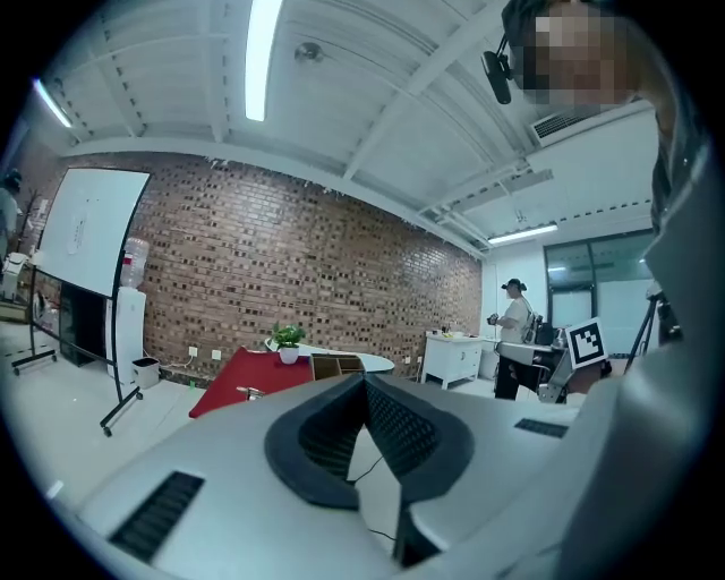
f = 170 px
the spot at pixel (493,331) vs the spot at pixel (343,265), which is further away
the spot at pixel (493,331)

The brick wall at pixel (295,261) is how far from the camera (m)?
about 2.09 m

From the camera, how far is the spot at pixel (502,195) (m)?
about 2.31 m

